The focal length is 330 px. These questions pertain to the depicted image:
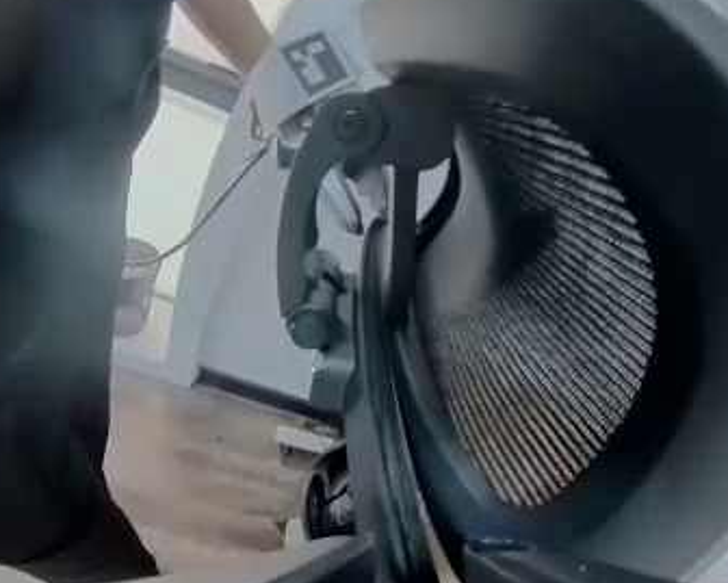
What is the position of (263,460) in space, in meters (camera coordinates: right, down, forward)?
(-0.383, 0.587, 1.065)

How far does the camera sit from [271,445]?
1.136m

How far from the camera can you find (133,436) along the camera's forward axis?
92.2 centimetres

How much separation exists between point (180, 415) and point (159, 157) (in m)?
0.898

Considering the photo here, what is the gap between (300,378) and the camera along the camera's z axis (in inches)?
48.15

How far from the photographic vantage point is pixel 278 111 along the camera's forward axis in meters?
0.291

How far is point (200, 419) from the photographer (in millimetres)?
1095

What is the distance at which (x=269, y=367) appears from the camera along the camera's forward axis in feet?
3.895

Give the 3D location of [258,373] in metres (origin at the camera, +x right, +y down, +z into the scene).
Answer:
(-0.401, 0.295, 1.195)

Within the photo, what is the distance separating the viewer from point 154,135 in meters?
1.056

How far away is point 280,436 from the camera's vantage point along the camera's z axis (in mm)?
1132

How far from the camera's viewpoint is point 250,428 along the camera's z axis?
115.6 cm

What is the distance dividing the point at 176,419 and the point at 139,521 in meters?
0.385

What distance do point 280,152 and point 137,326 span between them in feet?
3.684

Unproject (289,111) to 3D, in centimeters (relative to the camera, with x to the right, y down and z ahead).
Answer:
(-6.8, -16.1, 29.0)

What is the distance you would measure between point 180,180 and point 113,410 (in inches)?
31.91

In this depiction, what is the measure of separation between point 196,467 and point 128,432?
0.844 ft
